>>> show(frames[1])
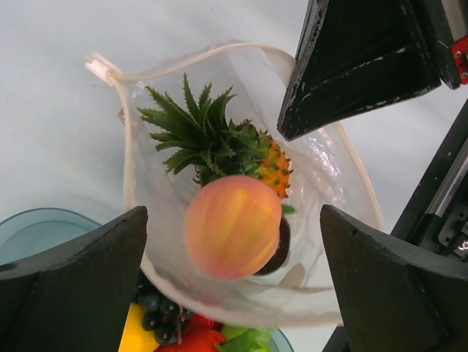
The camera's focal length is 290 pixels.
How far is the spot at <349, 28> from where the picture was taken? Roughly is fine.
123 mm
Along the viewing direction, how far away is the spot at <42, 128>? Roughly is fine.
370 mm
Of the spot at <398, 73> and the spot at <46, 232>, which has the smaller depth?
the spot at <398, 73>
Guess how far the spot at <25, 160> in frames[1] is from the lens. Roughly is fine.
366 mm
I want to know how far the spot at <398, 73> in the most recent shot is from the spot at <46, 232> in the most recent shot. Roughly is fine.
364 mm
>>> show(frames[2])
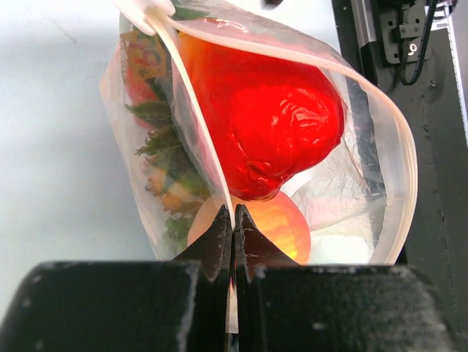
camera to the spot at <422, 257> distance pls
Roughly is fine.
368 mm
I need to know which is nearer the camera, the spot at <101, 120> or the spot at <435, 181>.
the spot at <101, 120>
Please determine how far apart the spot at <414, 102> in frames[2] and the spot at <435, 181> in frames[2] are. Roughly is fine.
105 mm
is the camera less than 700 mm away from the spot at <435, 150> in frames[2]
yes
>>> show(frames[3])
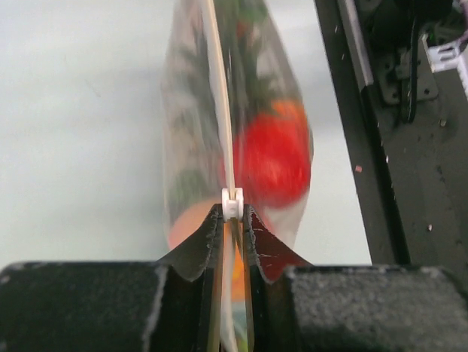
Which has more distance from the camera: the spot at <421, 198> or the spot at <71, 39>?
the spot at <71, 39>
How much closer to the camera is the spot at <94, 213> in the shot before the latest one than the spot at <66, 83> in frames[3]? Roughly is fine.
79 mm
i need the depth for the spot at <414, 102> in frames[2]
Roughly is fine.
368 mm
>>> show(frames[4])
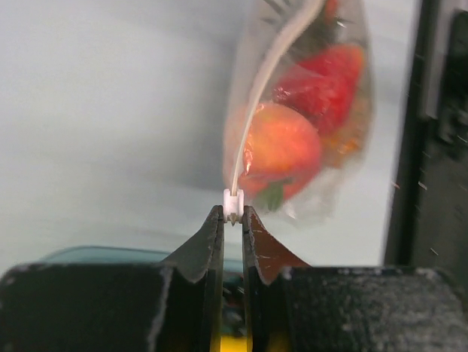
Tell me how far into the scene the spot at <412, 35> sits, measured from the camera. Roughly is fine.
426 mm
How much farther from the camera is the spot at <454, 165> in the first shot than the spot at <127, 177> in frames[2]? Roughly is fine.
112 mm
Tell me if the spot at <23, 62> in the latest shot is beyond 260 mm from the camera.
yes
